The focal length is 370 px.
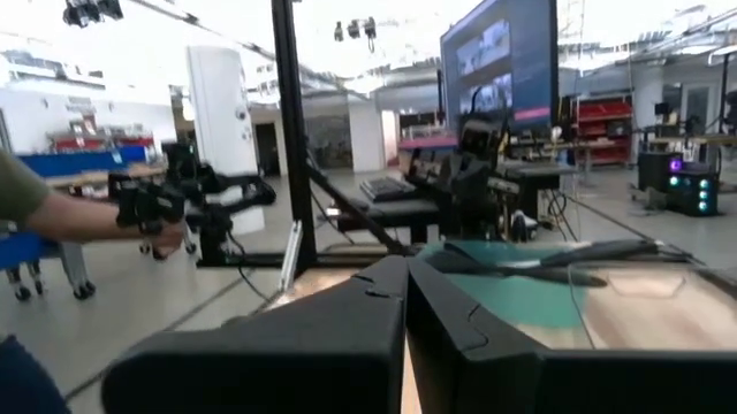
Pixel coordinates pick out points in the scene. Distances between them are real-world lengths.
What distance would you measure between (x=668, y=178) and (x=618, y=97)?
1.423 meters

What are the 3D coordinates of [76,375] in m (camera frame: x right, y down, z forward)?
(-1.692, 0.963, 2.134)

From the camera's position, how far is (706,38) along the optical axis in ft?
16.327

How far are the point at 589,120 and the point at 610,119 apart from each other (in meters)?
0.306

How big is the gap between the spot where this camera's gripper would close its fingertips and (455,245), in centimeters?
62.8

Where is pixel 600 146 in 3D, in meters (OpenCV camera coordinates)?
(3.305, -0.891, 5.310)

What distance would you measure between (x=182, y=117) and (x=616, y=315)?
583.7 centimetres

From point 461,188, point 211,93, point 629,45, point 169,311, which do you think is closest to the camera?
point 461,188

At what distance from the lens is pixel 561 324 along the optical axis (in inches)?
19.92

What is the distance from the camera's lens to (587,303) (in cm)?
57.4

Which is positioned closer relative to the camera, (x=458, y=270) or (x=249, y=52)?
(x=458, y=270)

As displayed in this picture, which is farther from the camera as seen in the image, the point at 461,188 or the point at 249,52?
the point at 249,52

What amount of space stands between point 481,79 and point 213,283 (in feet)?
10.024

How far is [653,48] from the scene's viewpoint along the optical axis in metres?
5.060

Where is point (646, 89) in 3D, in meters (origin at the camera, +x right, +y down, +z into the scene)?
(3.851, -1.667, 5.144)

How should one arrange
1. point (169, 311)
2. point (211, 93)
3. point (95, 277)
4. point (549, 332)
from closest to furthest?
point (549, 332) < point (169, 311) < point (95, 277) < point (211, 93)

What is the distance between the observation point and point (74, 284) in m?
3.171

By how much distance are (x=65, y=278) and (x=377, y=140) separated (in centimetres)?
398.8

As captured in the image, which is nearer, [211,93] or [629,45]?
[211,93]

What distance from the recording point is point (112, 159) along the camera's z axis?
13.044 feet

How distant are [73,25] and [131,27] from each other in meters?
0.609

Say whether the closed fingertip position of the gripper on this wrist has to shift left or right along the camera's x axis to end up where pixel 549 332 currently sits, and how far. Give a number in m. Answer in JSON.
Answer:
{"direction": "right", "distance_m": 0.231}

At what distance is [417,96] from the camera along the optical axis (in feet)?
17.628

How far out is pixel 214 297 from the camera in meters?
3.154

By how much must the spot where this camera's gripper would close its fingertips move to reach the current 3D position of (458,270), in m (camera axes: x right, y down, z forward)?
(0.127, 0.077, 0.468)

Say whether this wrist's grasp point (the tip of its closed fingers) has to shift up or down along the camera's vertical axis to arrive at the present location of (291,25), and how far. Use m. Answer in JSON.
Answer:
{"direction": "up", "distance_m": 0.383}

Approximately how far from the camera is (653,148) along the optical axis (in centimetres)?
489.5
